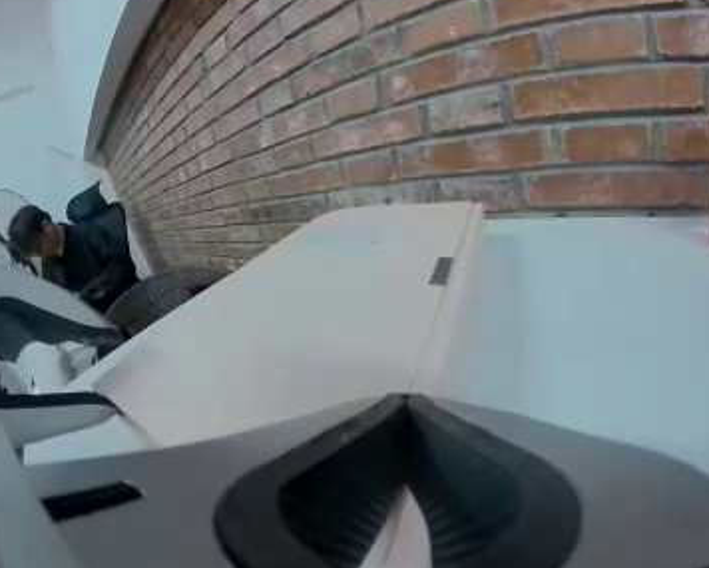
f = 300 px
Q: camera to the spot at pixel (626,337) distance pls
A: 164mm
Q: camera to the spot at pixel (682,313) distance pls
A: 149mm
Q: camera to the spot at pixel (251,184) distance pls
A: 730mm
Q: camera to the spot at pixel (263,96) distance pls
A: 549mm
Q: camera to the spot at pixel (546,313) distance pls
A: 219mm
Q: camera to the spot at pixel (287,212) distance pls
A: 694mm
